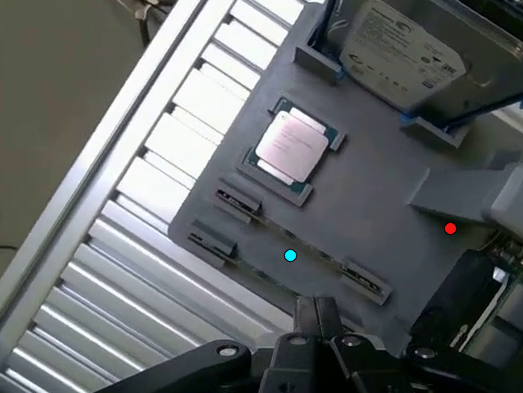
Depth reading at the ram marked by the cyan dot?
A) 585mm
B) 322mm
B) 322mm
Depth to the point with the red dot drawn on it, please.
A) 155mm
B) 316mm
B) 316mm
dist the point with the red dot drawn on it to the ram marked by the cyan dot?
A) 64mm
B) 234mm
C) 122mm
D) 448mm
C) 122mm
